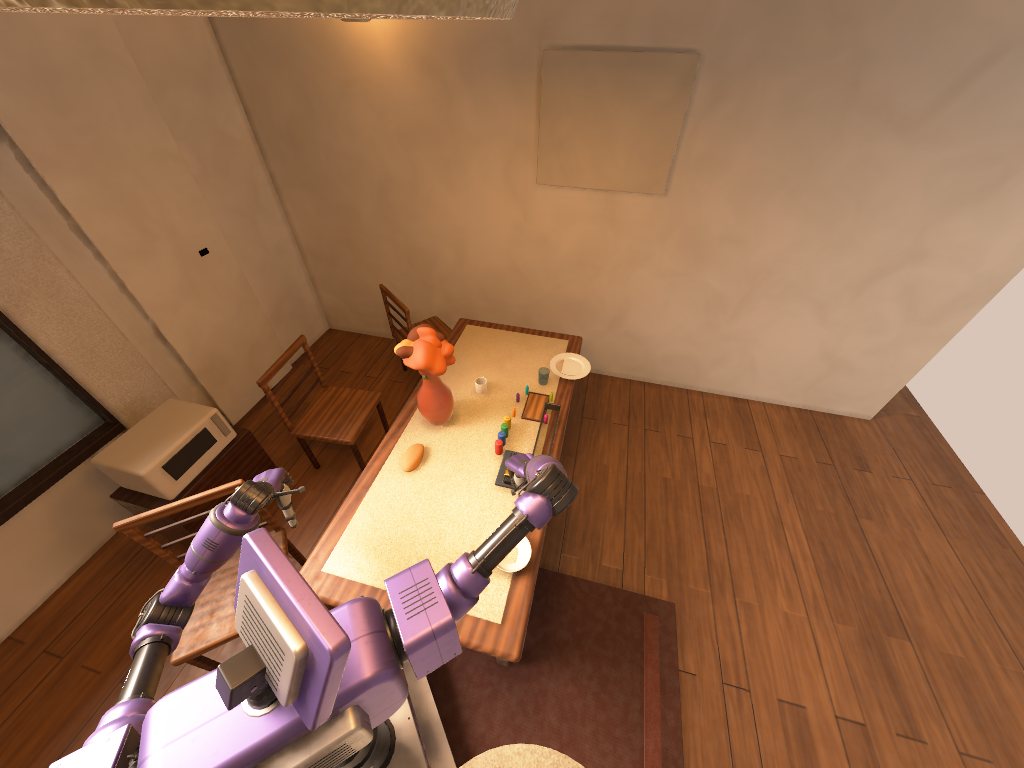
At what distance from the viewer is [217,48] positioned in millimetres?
2561

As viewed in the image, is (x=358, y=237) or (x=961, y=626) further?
(x=358, y=237)

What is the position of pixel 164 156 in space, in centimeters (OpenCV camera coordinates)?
(-212.5, -139.1, 230.7)

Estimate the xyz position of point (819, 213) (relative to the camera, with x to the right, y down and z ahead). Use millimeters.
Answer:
(1929, -1069, 2366)

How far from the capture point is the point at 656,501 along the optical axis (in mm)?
2685

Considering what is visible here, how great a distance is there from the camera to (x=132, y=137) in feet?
7.022

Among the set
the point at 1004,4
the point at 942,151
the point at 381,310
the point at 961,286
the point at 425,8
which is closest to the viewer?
the point at 425,8

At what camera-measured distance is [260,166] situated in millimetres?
3023

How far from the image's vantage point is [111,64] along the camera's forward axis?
6.564 ft

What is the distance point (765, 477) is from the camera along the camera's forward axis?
2.837 metres

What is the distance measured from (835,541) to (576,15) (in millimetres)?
3547

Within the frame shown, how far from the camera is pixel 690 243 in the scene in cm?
266.9

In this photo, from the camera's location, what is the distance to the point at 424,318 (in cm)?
373.8

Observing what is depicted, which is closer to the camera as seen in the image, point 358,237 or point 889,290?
point 889,290

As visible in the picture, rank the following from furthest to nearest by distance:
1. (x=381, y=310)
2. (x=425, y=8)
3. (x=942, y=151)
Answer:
(x=381, y=310)
(x=942, y=151)
(x=425, y=8)

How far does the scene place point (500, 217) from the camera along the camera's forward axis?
2.878 m

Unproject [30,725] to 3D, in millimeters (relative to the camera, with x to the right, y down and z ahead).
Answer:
(-2300, 1631, 1801)

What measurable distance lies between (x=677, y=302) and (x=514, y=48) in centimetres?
200.2

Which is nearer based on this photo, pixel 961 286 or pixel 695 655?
pixel 695 655

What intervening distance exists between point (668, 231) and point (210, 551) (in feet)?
9.755

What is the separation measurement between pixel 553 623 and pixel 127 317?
315.4 centimetres

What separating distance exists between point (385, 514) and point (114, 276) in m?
2.201

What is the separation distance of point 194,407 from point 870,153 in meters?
4.128
